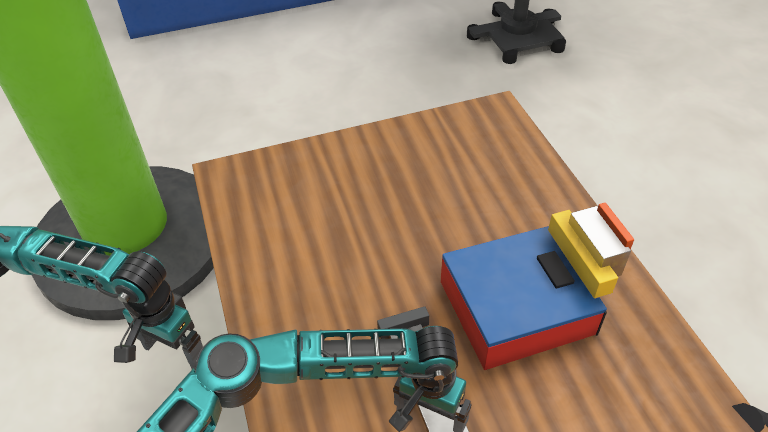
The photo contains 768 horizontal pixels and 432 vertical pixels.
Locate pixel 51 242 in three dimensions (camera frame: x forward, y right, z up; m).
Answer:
(1.052, -0.515, -0.041)

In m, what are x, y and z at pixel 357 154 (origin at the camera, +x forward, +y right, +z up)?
(1.681, -0.066, 0.152)

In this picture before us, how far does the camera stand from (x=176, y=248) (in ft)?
7.827

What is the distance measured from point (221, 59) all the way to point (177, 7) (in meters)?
0.388

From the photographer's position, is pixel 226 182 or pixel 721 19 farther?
pixel 721 19

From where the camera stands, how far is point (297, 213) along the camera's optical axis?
1550mm

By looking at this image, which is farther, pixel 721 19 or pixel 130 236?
pixel 721 19

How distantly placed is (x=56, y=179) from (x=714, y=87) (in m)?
2.752

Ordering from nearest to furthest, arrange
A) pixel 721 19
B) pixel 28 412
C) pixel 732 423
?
pixel 732 423, pixel 28 412, pixel 721 19

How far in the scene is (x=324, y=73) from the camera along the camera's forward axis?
3.228 metres

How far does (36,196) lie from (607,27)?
9.086 feet

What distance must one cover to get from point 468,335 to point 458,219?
1.024ft

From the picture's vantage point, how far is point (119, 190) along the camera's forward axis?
2.173 meters

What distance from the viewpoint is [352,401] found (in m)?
1.232

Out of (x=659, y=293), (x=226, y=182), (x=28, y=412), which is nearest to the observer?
(x=659, y=293)

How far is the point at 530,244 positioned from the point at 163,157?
194.7cm

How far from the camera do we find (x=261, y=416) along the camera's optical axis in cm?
121.6

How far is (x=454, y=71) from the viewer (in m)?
3.219

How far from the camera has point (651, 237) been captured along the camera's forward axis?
2.500m

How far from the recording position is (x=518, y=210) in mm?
1543

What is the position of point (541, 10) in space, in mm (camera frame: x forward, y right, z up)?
(3568, 828, 1080)

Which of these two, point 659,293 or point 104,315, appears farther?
point 104,315

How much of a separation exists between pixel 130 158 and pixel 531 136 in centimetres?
125.7
